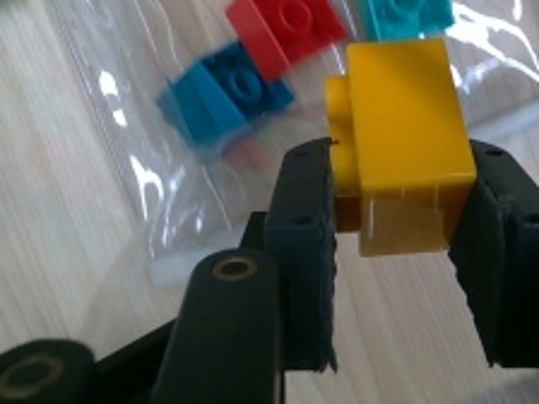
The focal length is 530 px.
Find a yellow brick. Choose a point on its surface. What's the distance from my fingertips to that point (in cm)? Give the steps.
Where the fingertips would meet: at (392, 175), depth: about 11.2 cm
Yellow brick: at (400, 138), depth: about 9.0 cm
Forward = object depth - fingertip depth = 9.0 - 11.2 = -2.2 cm
Right of the fingertips: about 0.0 cm
Down from the fingertips: about -0.8 cm
Distance = sqrt(forward^2 + right^2 + down^2) = sqrt((-2.2)^2 + 0.0^2 + (-0.8)^2) = 2.3 cm
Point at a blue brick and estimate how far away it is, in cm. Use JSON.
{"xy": [220, 97], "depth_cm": 17.9}
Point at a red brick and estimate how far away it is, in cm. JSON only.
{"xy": [287, 13], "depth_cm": 18.7}
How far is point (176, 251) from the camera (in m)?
0.208
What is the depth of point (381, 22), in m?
0.204
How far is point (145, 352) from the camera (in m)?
0.065
